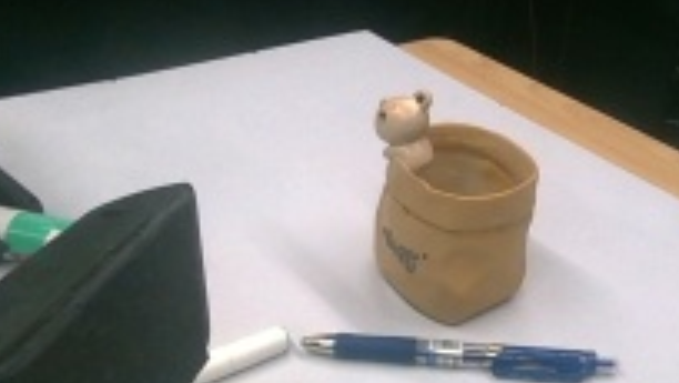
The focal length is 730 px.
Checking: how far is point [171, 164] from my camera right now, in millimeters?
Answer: 499
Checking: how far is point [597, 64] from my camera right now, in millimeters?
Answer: 1596
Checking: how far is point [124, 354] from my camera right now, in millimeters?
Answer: 77
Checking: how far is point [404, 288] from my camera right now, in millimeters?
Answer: 371
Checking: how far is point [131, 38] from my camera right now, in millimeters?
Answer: 1217
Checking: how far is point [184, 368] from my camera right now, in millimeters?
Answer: 89
